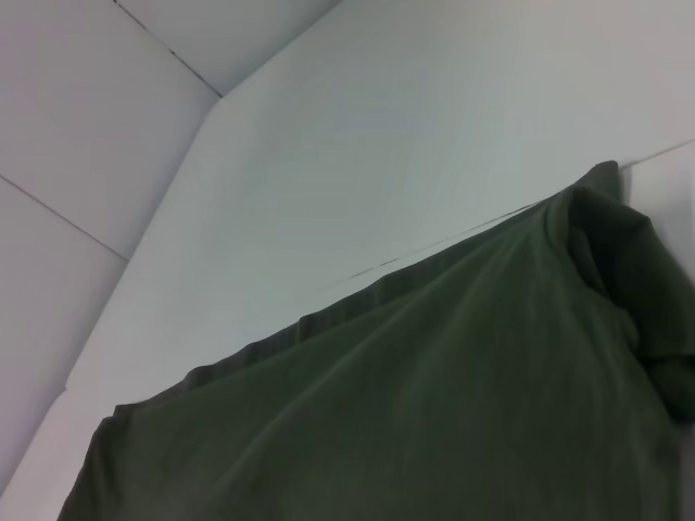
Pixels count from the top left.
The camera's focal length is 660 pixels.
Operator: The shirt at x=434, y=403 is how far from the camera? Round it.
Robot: Looks like 36 centimeters.
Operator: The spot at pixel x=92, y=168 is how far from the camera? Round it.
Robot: Looks like 104 centimeters.
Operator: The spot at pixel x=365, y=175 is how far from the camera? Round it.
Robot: Looks like 60 centimeters.
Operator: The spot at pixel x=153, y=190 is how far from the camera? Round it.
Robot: Looks like 111 centimeters.
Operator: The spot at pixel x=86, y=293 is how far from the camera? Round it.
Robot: Looks like 98 centimeters.
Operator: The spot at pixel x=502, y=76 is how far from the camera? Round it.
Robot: Looks like 52 centimeters.
